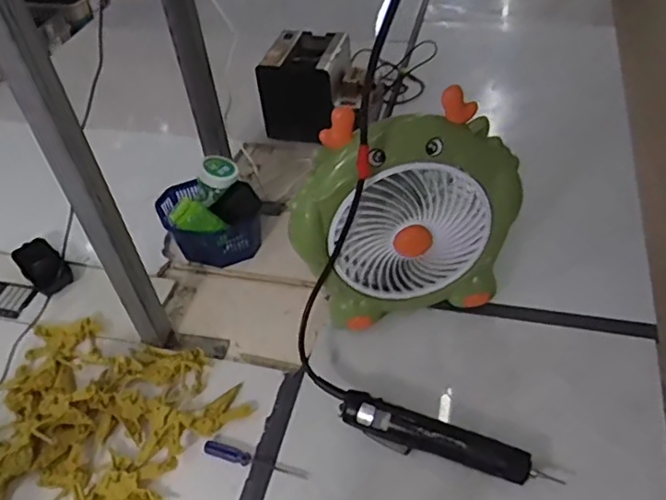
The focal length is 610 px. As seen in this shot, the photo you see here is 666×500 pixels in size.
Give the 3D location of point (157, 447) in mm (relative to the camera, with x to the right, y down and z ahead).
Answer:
(-190, 214, 664)

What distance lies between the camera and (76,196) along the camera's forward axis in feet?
1.963

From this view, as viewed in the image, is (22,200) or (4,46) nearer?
(4,46)

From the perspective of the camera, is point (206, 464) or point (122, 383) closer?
point (206, 464)

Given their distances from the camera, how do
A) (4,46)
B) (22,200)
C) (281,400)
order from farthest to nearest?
1. (22,200)
2. (281,400)
3. (4,46)

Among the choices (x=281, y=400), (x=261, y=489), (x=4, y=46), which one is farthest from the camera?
(x=281, y=400)

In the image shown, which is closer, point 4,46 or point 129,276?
point 4,46

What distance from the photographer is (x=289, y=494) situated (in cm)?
62.1

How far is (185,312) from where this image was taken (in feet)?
2.665

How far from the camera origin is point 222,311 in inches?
31.74

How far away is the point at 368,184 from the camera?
2.104 ft

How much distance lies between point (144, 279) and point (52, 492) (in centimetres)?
24.2

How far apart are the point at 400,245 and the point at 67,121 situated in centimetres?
35.0

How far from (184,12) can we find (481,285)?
0.479m

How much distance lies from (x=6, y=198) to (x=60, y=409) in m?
0.608

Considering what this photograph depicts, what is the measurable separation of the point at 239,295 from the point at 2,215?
597mm

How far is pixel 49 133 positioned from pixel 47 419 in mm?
322

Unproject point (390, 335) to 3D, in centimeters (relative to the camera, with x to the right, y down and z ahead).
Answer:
(6.7, 10.0, 72.5)

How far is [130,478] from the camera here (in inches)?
24.95

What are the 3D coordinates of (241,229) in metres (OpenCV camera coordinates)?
(-0.125, -0.029, 0.845)

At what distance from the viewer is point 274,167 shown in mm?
987

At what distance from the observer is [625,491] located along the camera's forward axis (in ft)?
1.994

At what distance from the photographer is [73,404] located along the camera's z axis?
68.3cm
